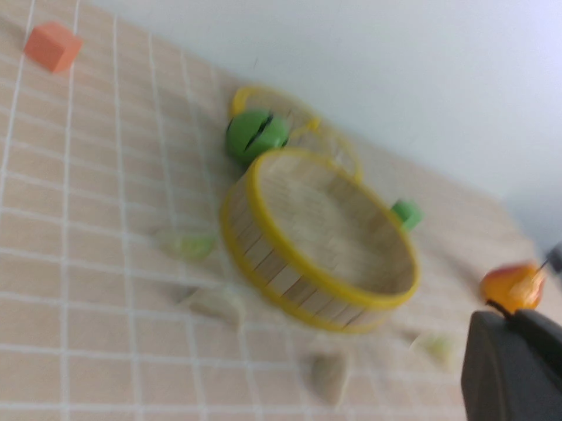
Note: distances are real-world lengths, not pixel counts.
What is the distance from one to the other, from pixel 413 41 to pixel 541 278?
39.9cm

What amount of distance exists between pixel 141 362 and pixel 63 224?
0.127 meters

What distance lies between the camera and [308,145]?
719 millimetres

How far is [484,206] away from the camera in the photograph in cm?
101.0

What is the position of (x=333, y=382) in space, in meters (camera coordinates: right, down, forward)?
(0.047, 0.156, 0.476)

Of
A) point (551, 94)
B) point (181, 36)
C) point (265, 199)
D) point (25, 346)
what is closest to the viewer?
point (25, 346)

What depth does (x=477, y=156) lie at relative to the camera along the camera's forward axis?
1023 mm

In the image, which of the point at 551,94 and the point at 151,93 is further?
the point at 551,94

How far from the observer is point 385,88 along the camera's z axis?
87.3 cm

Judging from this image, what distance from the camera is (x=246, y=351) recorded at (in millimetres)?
444

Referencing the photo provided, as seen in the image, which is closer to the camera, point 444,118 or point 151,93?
point 151,93

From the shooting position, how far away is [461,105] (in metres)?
0.922

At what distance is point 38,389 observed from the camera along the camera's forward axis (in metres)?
0.335

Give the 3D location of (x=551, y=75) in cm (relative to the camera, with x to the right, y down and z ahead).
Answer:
(46.5, -23.4, 90.2)

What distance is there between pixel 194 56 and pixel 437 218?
44.9cm

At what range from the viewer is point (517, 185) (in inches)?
43.34

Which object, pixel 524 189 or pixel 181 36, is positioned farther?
pixel 524 189

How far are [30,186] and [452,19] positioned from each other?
25.37 inches

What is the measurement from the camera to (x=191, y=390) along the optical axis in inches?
15.49

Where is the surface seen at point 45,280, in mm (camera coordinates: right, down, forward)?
(-167, 50, 385)

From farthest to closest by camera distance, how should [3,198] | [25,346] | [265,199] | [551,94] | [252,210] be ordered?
[551,94], [265,199], [252,210], [3,198], [25,346]

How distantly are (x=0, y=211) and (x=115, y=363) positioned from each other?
14.3 cm

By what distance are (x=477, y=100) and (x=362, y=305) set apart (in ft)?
1.902
